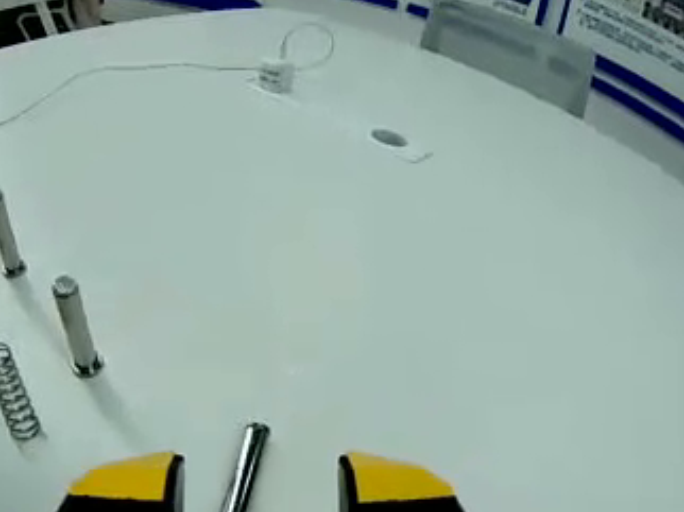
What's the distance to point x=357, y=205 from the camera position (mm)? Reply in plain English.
The camera sees point x=357, y=205 at a depth of 359 mm.
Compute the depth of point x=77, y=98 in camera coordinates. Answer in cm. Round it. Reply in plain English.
In camera coordinates, point x=77, y=98 has a depth of 43 cm.
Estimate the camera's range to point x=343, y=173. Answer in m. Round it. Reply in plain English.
Seen from the camera, point x=343, y=173 lies at a depth of 0.40 m.
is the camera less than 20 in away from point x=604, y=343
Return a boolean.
True
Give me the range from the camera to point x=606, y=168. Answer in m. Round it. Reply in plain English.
Looking through the camera, point x=606, y=168 is about 0.62 m away.
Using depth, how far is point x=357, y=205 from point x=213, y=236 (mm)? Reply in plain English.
A string stretched from point x=357, y=205 to point x=213, y=236 would measure 124 mm.
